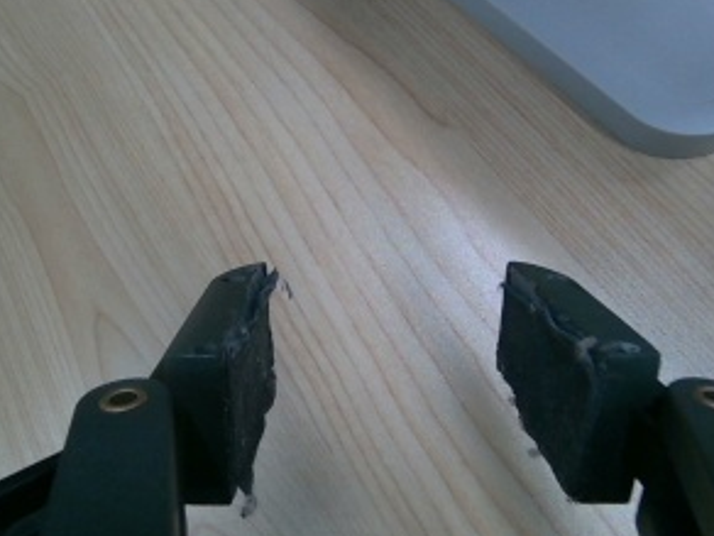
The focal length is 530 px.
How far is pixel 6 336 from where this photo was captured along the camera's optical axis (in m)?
0.180

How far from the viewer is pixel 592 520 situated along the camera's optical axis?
0.128 metres

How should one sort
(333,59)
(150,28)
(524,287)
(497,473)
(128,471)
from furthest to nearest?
(150,28), (333,59), (497,473), (524,287), (128,471)

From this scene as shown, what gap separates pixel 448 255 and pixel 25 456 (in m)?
0.147

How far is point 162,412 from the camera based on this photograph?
6.4 centimetres

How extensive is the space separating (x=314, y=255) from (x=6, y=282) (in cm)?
11.5

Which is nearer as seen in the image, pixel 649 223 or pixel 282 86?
pixel 649 223

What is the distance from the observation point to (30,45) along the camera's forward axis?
223 millimetres

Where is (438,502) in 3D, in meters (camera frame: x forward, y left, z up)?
(0.136, -0.021, -0.060)

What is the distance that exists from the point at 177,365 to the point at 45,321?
0.450 feet

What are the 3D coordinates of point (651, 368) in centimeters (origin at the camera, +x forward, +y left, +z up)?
(7.0, -3.9, -1.3)

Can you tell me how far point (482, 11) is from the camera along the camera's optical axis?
0.566ft

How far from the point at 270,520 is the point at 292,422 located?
26mm

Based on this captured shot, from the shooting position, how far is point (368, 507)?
139 millimetres

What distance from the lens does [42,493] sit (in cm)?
6.4

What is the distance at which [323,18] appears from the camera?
194 millimetres

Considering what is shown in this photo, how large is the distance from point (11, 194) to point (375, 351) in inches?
6.09

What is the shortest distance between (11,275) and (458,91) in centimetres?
16.9

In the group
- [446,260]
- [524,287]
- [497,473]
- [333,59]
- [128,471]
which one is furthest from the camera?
[333,59]

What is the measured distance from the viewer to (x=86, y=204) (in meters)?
0.190

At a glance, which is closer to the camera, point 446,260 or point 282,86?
point 446,260

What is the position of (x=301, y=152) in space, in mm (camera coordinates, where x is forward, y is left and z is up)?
(178, 18, 38)
